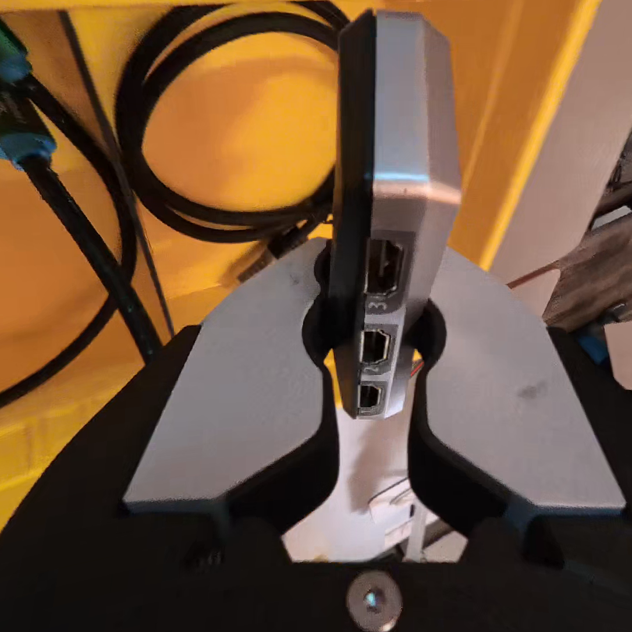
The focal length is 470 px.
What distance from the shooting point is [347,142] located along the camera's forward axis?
0.241ft

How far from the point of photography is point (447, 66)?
74 millimetres

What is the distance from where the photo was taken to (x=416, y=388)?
0.271ft

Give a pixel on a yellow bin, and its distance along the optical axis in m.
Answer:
(535, 78), 0.147 m

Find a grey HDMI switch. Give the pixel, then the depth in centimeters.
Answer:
(405,151), 6.7 centimeters

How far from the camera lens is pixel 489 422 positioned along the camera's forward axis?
0.073 metres

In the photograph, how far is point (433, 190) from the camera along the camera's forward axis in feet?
0.218

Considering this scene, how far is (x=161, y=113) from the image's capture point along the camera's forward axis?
0.209 meters

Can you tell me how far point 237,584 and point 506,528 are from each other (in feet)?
0.108

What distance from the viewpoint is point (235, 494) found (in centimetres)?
6.8

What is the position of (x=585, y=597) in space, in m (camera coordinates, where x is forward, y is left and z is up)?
(0.050, -0.029, -0.030)

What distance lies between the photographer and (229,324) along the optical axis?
9.8cm

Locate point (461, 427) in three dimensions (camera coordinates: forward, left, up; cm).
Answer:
(7.3, -2.3, -1.7)
